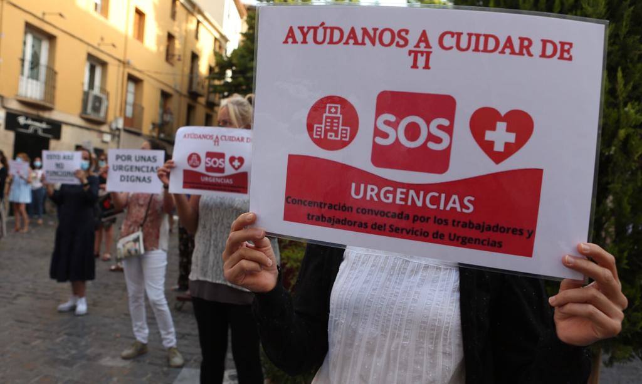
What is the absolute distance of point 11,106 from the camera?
15688 millimetres

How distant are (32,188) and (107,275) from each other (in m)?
7.73

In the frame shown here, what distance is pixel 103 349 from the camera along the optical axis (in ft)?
16.1

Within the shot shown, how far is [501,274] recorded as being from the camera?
1.46 meters

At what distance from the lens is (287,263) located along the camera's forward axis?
3627 millimetres

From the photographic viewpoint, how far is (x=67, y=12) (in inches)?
682

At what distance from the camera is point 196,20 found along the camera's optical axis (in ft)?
14.1

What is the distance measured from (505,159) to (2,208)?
34.5 feet

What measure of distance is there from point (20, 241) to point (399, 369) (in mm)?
11752

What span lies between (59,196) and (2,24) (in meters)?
11.8

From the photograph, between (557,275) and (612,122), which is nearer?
(557,275)

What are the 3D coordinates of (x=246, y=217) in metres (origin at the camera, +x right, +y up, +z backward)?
(-0.21, -0.07, -1.38)

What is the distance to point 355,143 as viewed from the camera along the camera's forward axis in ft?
4.29

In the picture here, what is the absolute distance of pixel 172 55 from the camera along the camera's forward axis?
807 inches

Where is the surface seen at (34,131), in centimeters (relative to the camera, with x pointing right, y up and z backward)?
(-989, 210, -1680)

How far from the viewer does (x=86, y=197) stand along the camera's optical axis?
5.99 m

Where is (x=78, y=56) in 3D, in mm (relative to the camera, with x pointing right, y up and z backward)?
(-9217, 5175, -18531)

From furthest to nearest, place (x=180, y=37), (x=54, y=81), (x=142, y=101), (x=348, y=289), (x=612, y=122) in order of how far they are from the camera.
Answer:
(x=142, y=101)
(x=54, y=81)
(x=180, y=37)
(x=612, y=122)
(x=348, y=289)

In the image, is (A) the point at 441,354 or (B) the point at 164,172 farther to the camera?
(B) the point at 164,172

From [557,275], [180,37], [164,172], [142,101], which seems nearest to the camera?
[557,275]

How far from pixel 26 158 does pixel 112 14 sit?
360 inches

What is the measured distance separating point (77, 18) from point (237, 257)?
19.6m

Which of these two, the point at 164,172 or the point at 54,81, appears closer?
the point at 164,172
